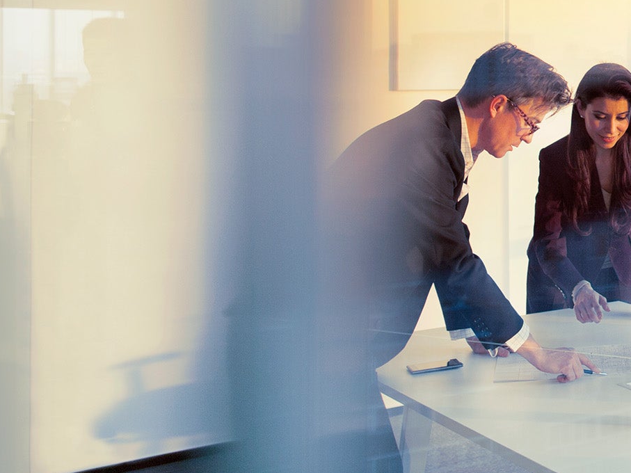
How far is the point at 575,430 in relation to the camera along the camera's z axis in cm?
167

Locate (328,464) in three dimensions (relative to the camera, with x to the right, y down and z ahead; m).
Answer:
(0.02, 0.52, 2.21)

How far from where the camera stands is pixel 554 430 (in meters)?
1.67

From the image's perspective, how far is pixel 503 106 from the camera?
197cm

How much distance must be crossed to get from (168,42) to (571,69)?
846mm

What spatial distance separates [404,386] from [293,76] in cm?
71

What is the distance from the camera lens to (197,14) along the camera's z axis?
2.11 meters

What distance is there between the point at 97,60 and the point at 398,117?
2.19 feet

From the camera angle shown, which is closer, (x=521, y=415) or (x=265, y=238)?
(x=521, y=415)

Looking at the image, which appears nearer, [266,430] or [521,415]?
[521,415]

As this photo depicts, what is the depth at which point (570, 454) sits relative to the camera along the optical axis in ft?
5.17

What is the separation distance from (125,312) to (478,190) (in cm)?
82

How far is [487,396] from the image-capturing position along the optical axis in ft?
5.91

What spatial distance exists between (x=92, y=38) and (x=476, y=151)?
85 centimetres

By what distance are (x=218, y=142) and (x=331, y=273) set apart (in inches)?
15.4

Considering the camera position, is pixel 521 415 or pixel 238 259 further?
pixel 238 259

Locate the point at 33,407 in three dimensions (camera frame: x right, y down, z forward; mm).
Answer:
(-616, 376, 2002)

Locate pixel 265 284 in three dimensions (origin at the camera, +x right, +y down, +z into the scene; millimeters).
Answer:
(-120, 110, 2186)

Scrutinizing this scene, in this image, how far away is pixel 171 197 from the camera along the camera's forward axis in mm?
2130

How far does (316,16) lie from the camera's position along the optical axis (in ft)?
6.87

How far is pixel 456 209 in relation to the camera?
2007 millimetres
